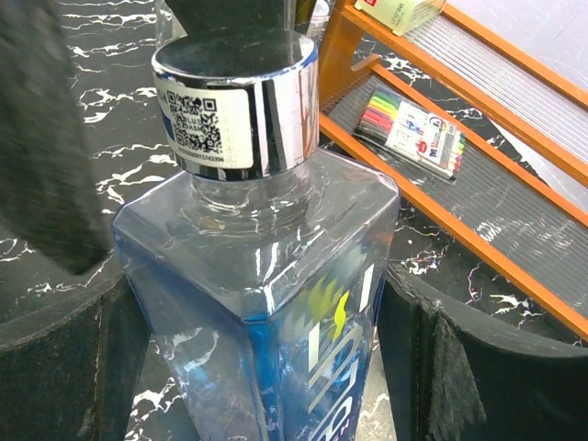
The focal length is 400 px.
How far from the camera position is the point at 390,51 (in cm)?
67.3

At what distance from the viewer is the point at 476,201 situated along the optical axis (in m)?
0.520

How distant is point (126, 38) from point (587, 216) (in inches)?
26.30

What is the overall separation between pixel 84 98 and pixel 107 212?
6.30 inches

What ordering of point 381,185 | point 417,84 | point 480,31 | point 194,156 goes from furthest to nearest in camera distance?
point 417,84 → point 480,31 → point 381,185 → point 194,156

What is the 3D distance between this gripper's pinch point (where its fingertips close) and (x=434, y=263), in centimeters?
34.4

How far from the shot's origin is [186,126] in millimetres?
83

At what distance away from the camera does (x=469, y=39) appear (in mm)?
436

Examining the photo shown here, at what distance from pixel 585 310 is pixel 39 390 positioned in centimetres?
56.0

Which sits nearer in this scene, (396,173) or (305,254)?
(305,254)

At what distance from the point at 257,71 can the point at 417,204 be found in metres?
0.414

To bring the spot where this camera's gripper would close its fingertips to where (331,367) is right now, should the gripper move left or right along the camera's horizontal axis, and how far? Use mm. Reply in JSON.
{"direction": "right", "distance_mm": 21}

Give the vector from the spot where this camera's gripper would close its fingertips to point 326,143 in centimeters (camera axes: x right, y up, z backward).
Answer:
(5.1, 11.6, -35.9)

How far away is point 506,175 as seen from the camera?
561mm

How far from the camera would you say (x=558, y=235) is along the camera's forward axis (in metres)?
0.526

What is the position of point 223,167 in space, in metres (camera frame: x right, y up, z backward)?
(-0.015, 0.011, -0.086)

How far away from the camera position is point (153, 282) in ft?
0.327

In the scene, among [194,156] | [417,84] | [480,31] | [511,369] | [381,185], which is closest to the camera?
[511,369]

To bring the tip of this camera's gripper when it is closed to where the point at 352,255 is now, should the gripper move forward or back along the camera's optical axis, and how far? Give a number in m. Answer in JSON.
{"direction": "back", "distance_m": 0.046}

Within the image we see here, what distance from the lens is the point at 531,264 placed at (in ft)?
1.592

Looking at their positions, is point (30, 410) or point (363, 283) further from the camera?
point (363, 283)

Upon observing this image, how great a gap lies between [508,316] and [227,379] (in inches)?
16.49

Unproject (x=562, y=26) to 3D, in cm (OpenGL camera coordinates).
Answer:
(37.2, 26.9, -55.3)

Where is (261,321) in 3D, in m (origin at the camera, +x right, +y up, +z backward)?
(-0.007, -0.021, -0.084)

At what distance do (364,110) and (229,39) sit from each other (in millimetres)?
461

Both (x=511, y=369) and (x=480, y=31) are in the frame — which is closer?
(x=511, y=369)

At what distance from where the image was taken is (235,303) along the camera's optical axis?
0.275 feet
